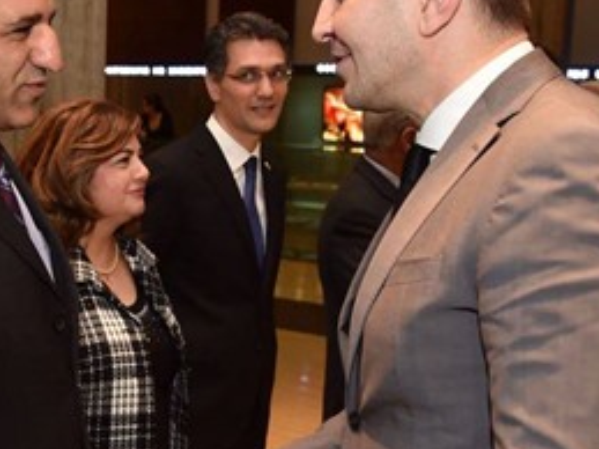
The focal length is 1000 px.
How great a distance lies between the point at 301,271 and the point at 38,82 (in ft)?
23.9

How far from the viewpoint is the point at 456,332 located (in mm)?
1260

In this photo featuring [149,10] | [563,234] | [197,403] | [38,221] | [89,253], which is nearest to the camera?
[563,234]

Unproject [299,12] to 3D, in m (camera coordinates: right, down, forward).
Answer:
(-0.02, -3.00, 14.45)

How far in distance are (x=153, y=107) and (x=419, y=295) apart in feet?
39.2

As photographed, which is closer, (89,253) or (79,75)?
(89,253)

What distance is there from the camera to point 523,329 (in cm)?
116

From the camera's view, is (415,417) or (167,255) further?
(167,255)

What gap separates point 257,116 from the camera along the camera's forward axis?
3.13m

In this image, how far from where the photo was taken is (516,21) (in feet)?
4.66

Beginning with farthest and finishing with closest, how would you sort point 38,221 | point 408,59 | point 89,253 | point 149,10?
point 149,10 → point 89,253 → point 38,221 → point 408,59

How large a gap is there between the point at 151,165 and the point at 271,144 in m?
7.23

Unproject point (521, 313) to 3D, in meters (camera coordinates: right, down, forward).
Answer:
(0.24, 0.10, 1.17)

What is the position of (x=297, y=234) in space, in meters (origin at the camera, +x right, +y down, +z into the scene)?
(-0.03, 0.09, 8.85)

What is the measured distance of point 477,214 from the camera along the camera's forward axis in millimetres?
1241

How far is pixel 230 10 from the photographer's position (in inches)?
590

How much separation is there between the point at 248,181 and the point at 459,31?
180 centimetres

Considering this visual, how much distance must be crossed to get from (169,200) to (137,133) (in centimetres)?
44

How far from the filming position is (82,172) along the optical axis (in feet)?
7.78

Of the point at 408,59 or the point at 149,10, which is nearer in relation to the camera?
the point at 408,59

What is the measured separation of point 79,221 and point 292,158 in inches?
261

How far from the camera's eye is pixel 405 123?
9.90ft

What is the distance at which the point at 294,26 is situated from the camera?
47.4 ft
